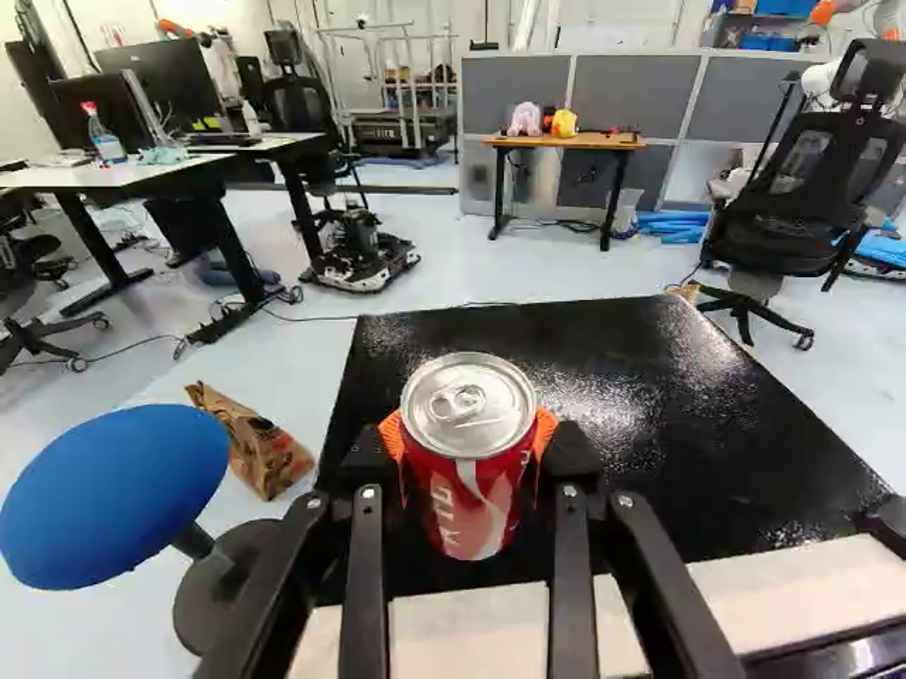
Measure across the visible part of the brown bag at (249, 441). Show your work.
Actual size ≈ 44.1 cm
Edge pixels: (189, 385), (294, 482)
Apparent size = √((294 − 189)² + (482 − 385)²) = 143 px
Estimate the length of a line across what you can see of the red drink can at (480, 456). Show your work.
Actual size ≈ 5.3 cm
Edge pixels: (405, 456), (530, 456)
Apparent size = 530 − 405 = 125 px
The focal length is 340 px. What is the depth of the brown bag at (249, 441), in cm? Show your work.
Distance = focal length × actual size ÷ apparent size = 340 × 44.1 ÷ 143 = 104.9 cm
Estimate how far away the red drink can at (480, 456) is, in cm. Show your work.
Distance = focal length × actual size ÷ apparent size = 340 × 5.3 ÷ 125 = 14.4 cm
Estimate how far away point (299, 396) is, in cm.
145.5
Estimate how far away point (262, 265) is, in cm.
247.2
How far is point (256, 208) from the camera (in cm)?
354.2
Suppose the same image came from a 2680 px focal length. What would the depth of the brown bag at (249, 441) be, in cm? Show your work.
Distance = focal length × actual size ÷ apparent size = 2680 × 44.1 ÷ 143 = 826.5 cm
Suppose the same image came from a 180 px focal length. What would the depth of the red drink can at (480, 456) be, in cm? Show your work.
Distance = focal length × actual size ÷ apparent size = 180 × 5.3 ÷ 125 = 7.6 cm
